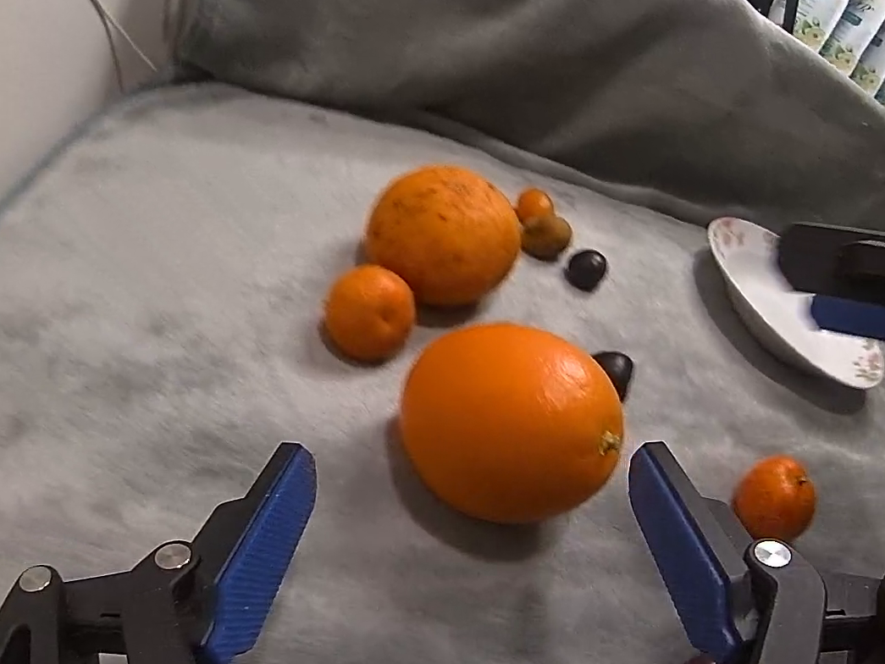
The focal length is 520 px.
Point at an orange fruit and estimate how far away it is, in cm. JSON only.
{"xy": [509, 420], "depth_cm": 14.1}
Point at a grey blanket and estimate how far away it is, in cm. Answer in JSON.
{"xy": [495, 14], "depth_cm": 31.5}
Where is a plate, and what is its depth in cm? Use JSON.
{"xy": [843, 362], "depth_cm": 32.3}
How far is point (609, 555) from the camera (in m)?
0.174
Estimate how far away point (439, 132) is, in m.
0.381
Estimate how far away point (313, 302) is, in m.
0.220
